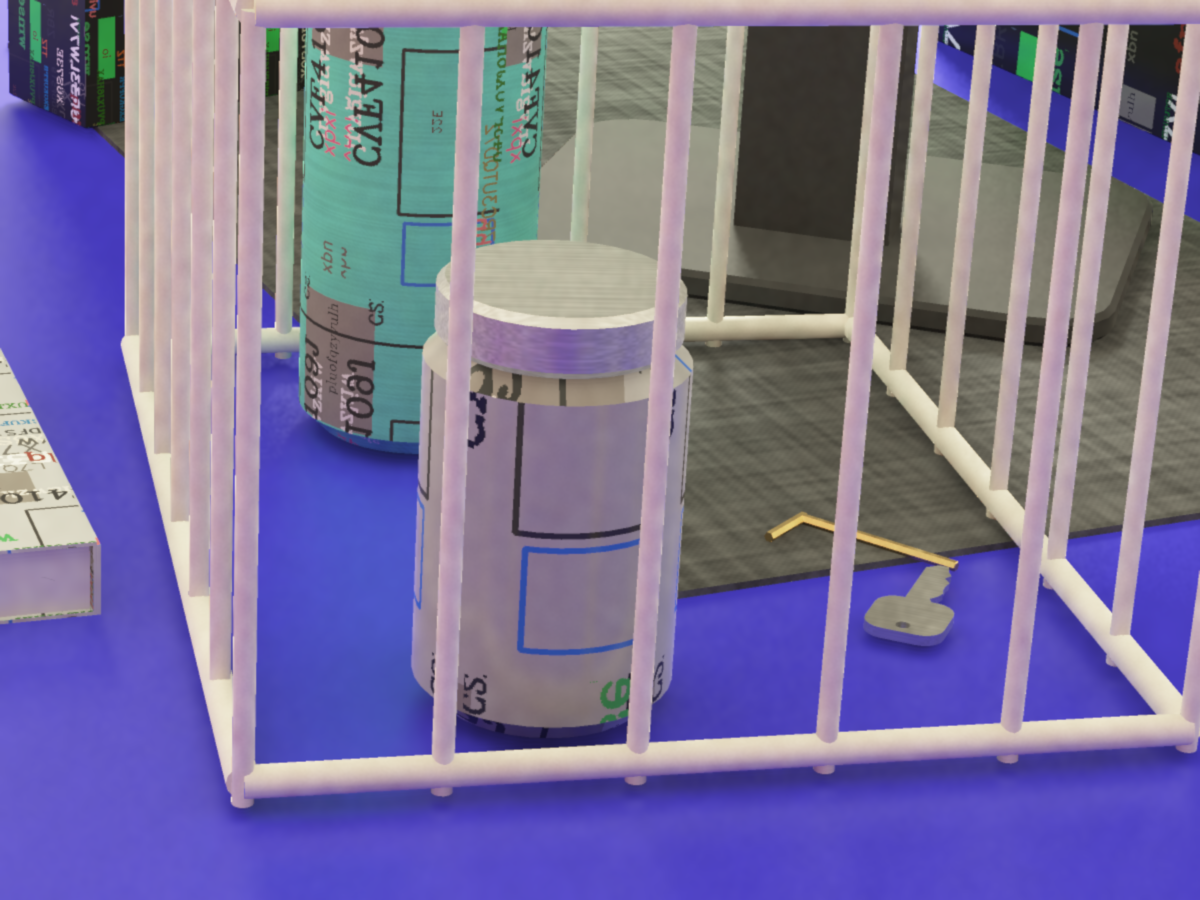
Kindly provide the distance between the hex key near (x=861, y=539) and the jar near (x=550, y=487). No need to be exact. 17 cm
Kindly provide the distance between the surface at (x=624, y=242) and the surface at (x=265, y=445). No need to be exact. 20 cm
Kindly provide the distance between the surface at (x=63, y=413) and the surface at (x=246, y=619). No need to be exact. 26 cm
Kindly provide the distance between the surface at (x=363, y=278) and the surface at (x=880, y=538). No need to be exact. 16 cm
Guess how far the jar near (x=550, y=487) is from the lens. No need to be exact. 75 cm
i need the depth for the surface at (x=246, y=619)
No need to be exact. 72 cm
